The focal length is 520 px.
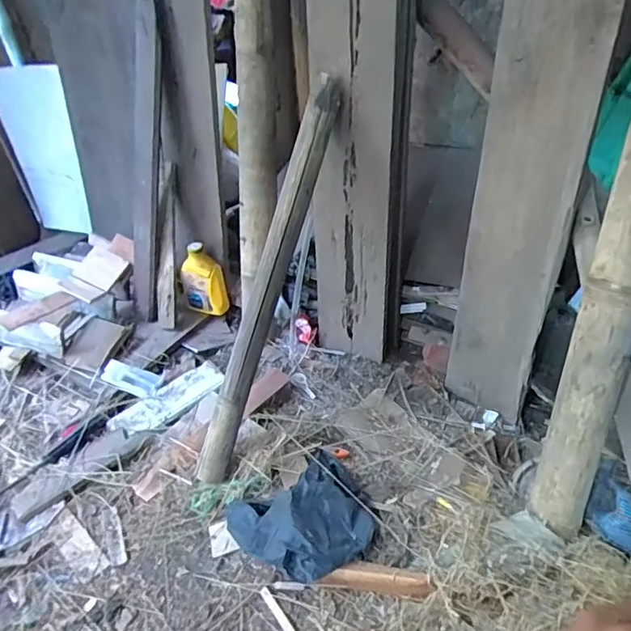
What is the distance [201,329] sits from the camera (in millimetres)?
1394

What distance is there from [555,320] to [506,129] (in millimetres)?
468

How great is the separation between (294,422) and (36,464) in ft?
1.82

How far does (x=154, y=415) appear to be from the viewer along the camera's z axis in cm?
117.1

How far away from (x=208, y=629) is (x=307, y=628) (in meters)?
0.16

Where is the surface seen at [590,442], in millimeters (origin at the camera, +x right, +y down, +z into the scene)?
(416, 192, 780)

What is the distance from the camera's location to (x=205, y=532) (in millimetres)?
947

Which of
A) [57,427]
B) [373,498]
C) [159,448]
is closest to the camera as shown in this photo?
[373,498]

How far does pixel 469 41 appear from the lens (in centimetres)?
98.6

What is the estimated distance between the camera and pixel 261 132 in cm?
116.5

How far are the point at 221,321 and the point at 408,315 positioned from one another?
52.1cm

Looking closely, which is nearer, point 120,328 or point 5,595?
point 5,595

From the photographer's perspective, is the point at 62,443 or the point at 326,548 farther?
the point at 62,443

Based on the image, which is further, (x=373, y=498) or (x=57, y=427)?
(x=57, y=427)

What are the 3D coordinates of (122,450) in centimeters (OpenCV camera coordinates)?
(-40.6, 28.4, 108.8)

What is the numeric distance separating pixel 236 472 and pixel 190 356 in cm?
42.3

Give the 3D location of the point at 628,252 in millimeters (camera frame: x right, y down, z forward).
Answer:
(429, -86, 708)

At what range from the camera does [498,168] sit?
0.92m

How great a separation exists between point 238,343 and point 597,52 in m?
0.75

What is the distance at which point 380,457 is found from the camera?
1.04 meters

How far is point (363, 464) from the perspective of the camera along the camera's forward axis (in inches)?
40.61

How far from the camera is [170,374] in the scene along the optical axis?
1284 millimetres

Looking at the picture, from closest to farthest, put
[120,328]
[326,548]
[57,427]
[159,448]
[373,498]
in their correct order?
[326,548] < [373,498] < [159,448] < [57,427] < [120,328]
